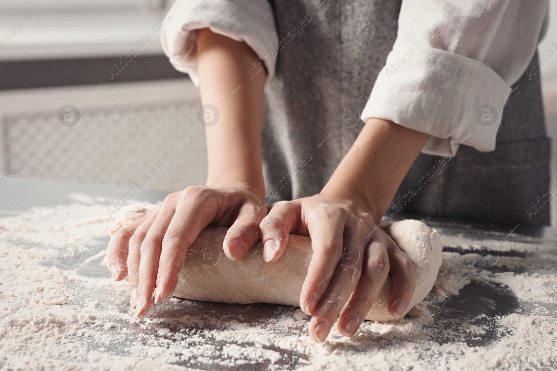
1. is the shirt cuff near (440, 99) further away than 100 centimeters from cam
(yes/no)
No
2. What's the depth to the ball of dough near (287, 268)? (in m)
Estimated at 0.50 meters.
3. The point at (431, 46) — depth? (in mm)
The camera is 562 millimeters from the point at (431, 46).
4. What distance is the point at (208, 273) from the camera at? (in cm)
I'd estimate 51 centimeters.
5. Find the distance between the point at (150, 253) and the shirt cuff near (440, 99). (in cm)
I'd say 30 centimeters.
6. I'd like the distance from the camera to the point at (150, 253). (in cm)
The depth is 49 centimeters.
